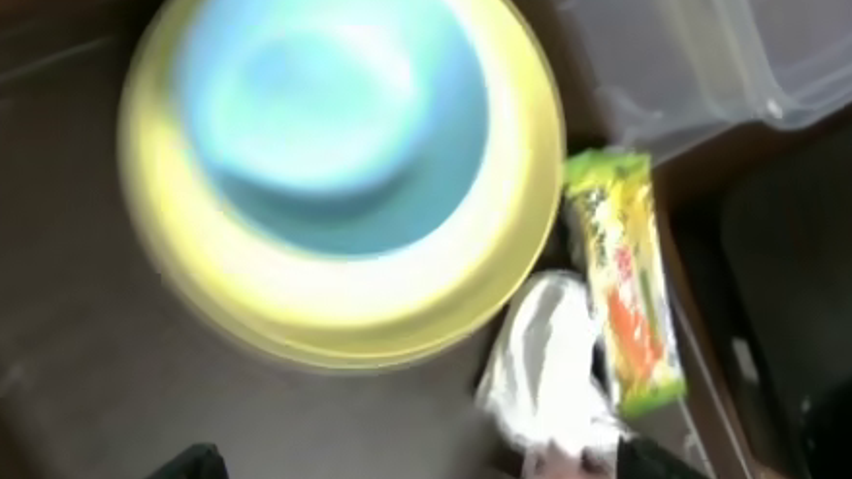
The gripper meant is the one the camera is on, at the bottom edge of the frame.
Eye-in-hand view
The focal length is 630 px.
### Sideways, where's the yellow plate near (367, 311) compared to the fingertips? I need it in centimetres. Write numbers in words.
Left by two centimetres.

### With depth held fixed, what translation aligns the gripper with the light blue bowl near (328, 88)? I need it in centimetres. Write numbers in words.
Left by four centimetres and up by one centimetre.

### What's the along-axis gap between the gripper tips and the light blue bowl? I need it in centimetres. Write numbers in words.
Twenty-one centimetres.

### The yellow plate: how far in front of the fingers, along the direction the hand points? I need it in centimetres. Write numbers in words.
Seventeen centimetres.

